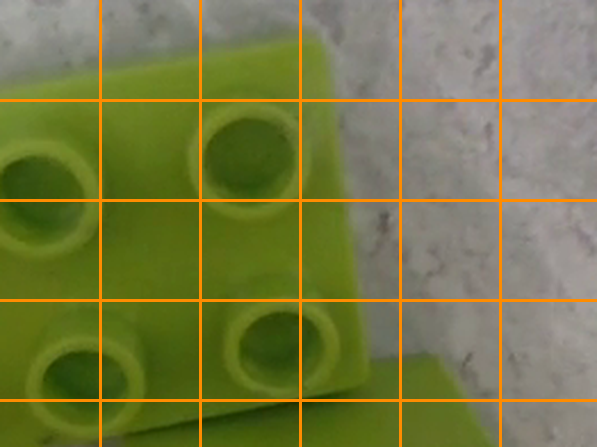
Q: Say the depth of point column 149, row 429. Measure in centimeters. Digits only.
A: 8.1
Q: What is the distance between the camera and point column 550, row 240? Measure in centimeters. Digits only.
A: 8.9
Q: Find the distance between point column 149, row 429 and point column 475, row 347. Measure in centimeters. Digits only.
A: 3.4
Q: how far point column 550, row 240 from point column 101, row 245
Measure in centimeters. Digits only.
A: 4.4
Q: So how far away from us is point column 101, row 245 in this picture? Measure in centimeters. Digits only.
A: 7.2
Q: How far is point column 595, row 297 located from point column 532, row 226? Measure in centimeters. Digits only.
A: 1.1
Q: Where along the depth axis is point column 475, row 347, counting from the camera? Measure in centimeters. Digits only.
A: 9.2
